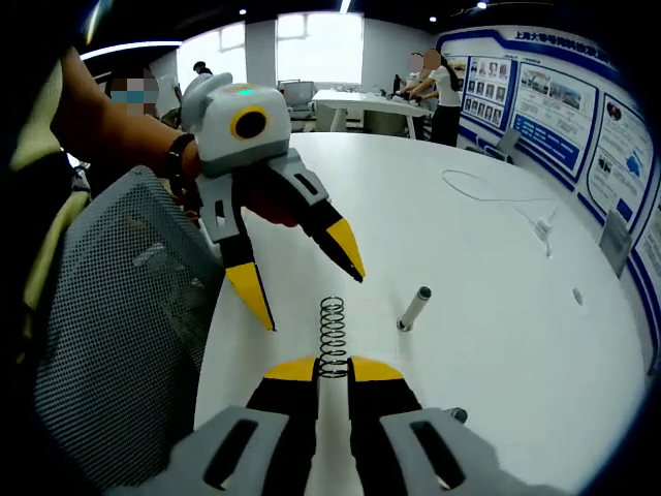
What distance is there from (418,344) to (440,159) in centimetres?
56.7

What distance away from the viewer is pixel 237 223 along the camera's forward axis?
0.144m

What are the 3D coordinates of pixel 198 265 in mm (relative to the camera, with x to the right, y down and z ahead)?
(-158, 10, 220)

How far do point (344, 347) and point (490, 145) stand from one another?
119.05 inches

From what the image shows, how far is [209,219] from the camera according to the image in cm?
13.7

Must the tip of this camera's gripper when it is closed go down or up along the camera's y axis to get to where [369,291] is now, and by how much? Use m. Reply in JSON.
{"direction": "up", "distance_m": 0.024}

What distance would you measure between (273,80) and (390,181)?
4.502 meters

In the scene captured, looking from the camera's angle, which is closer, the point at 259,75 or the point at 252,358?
the point at 252,358

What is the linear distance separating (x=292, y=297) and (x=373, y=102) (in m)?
2.095

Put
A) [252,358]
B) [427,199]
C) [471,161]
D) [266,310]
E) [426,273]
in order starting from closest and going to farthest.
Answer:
[266,310] → [252,358] → [426,273] → [427,199] → [471,161]

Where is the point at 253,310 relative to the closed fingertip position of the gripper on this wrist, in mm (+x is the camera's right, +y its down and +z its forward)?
(-55, -28, 2)

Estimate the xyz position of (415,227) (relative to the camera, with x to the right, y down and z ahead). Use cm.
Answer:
(12.1, -4.2, 30.8)

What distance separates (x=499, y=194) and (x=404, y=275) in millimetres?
436

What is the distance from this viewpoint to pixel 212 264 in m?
0.235

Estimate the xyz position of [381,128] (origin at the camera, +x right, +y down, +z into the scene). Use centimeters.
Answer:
(61.9, -167.1, 246.1)

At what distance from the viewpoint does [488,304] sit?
21.5cm

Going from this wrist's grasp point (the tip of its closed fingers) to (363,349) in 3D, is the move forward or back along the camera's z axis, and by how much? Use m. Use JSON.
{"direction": "forward", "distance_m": 0.058}

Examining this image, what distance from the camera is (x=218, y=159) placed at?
13.5cm

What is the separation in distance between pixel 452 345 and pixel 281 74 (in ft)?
15.737

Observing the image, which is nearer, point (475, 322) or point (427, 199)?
point (475, 322)

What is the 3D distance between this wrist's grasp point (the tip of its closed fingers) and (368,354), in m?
0.066

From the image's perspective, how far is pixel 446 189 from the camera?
408 mm

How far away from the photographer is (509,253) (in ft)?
0.916

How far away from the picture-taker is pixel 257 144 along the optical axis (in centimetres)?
14.4

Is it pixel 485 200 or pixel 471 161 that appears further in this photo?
pixel 471 161

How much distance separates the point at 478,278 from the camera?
0.798 feet

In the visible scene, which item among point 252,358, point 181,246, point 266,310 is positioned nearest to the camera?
point 266,310
